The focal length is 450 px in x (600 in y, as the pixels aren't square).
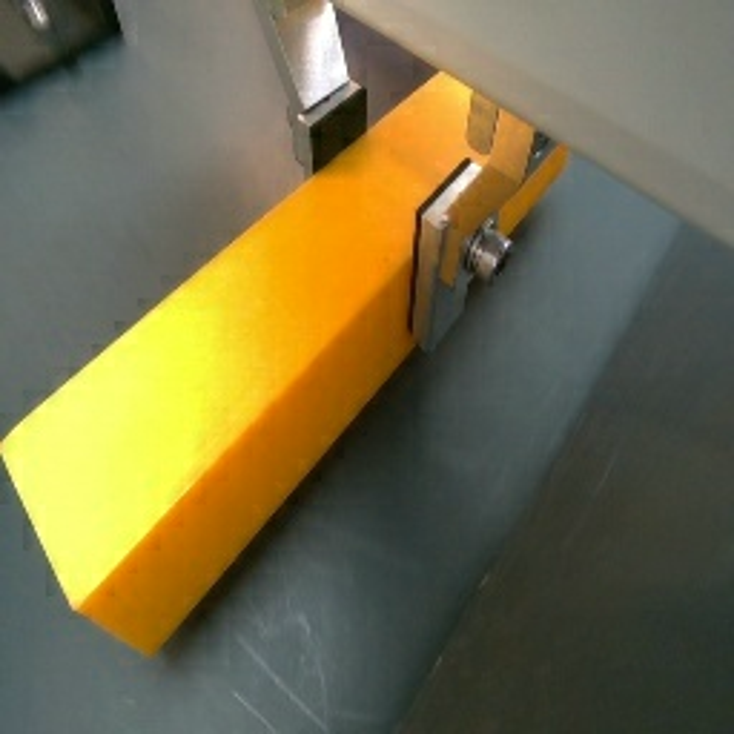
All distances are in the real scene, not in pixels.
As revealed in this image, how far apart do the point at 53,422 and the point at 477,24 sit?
10.0cm

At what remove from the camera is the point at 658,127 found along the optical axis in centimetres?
5.1

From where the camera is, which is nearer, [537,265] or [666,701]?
[666,701]

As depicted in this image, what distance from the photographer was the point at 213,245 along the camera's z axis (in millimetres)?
184

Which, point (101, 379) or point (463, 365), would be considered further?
point (463, 365)

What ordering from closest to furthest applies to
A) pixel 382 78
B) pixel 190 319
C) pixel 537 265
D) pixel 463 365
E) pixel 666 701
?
pixel 666 701
pixel 190 319
pixel 463 365
pixel 537 265
pixel 382 78

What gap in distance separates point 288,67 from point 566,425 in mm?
124

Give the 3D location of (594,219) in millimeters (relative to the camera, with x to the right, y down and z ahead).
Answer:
(105, -49, 198)

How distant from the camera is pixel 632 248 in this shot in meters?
0.191

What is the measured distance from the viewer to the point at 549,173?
16.7 cm

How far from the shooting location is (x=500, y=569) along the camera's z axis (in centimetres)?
12.3

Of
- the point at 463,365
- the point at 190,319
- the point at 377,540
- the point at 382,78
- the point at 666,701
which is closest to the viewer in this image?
the point at 666,701

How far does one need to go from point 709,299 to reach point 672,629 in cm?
9.6

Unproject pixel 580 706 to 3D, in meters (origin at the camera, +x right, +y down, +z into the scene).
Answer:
(0.045, 0.051, 0.089)

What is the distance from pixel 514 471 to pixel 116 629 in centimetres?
11.6

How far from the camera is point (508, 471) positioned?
147mm

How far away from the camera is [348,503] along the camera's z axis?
5.55 inches

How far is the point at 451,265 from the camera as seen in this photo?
0.109 m

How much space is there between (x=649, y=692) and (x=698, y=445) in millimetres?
52

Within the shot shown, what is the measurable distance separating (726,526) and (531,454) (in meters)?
0.058

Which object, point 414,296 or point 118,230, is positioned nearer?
point 414,296

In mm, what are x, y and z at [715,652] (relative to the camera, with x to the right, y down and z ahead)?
(66, 40, 82)

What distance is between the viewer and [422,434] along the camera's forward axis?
0.151m
